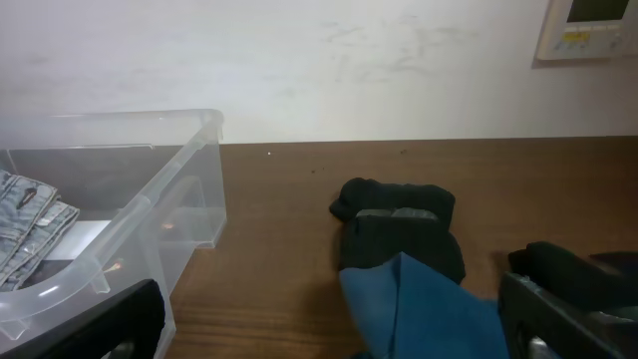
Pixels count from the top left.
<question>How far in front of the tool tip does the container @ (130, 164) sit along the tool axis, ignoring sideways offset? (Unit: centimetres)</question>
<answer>30.9 cm</answer>
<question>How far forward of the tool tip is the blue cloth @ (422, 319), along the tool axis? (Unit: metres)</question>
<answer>0.074 m</answer>
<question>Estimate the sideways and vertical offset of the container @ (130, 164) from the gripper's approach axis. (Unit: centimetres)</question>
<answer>24.1 cm left, 8.3 cm down</answer>
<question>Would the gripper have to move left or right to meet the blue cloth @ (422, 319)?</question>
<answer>Right</answer>
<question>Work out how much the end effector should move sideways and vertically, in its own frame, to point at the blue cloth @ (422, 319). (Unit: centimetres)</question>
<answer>6.5 cm right, 9.1 cm down</answer>
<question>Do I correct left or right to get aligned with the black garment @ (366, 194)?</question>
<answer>Right</answer>
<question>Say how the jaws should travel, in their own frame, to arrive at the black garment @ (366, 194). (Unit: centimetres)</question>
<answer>6.0 cm right, 11.5 cm down, 28.7 cm forward</answer>
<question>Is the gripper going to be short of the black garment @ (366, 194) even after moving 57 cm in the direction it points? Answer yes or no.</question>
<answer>No</answer>
